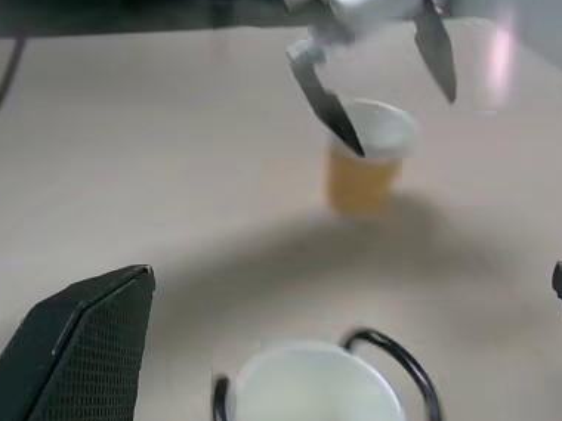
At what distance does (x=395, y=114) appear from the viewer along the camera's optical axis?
49.1 cm

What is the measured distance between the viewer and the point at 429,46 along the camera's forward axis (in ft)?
1.208

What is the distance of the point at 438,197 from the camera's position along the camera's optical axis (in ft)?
1.794

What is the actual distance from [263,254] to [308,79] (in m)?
0.155

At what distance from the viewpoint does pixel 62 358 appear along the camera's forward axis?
2.71 inches

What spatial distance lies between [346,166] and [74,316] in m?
0.413

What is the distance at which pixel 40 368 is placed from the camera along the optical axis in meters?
0.067

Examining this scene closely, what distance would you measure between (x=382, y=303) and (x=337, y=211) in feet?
0.345

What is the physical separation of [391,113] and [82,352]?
446mm

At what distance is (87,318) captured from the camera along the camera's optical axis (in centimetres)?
7.5

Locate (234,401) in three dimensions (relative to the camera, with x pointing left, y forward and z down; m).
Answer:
(0.018, 0.227, 0.074)

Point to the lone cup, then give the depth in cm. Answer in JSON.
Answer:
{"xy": [363, 185], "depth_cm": 48.5}

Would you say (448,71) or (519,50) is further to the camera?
(519,50)

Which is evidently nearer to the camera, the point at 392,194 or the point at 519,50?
the point at 392,194

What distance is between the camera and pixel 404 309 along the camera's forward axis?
1.411 ft

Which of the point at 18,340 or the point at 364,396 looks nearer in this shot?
the point at 18,340

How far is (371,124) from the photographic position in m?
0.486

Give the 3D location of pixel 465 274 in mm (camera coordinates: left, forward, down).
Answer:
(-149, 470, 52)
